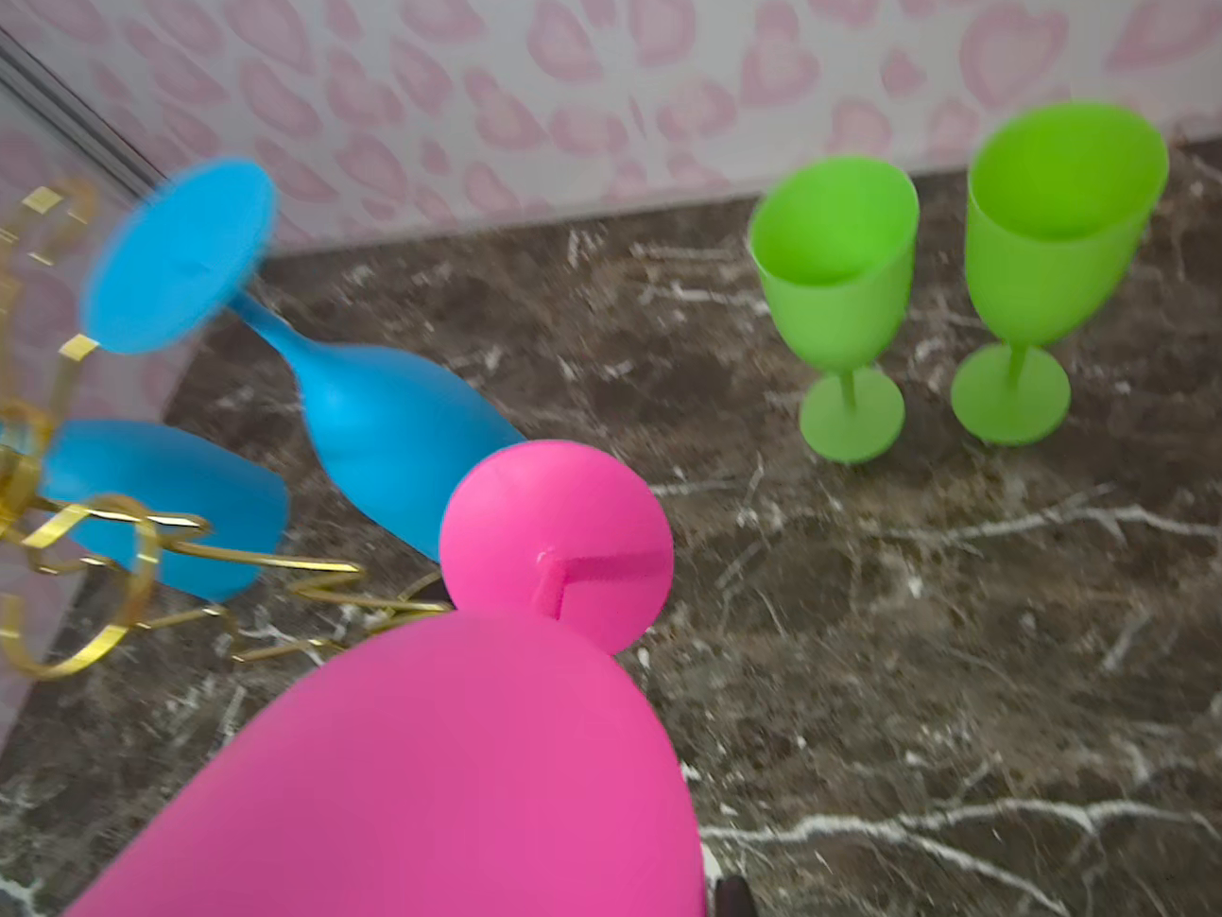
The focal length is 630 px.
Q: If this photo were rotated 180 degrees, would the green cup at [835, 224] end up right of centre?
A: no
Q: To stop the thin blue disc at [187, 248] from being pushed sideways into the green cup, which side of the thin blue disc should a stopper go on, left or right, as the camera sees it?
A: right
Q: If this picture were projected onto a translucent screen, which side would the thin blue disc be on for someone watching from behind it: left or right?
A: right
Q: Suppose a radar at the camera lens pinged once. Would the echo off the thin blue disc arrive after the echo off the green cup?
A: no
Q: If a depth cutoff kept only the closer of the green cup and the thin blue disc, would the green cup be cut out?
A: yes
